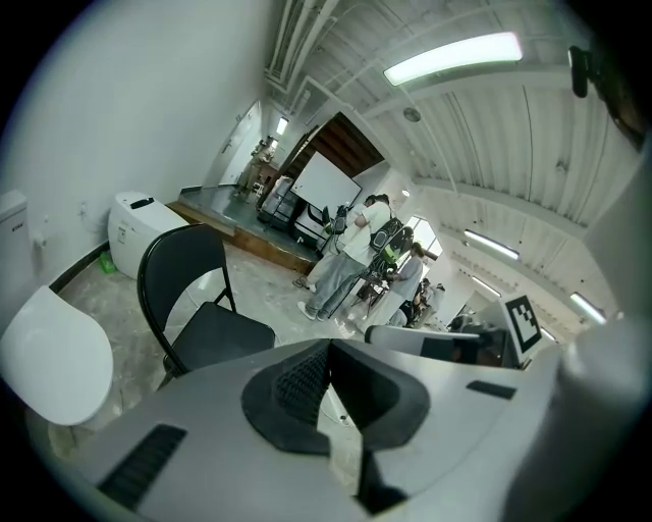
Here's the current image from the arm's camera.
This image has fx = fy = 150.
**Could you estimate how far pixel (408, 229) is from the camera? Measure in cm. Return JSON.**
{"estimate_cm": 145}

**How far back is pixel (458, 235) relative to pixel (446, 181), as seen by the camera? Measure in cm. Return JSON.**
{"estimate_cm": 122}

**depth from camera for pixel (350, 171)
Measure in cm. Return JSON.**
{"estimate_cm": 332}

